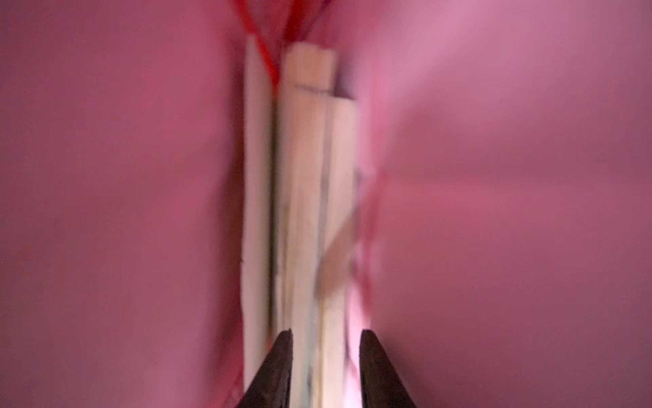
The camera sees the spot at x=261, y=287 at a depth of 0.115 m.
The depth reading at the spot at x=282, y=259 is 0.115 m.
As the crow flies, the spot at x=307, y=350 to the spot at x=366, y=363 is 0.048 m.
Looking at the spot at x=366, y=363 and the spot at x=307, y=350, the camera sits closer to the spot at x=366, y=363.
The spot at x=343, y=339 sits 0.115 m from the camera.
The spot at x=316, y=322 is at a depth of 0.115 m.
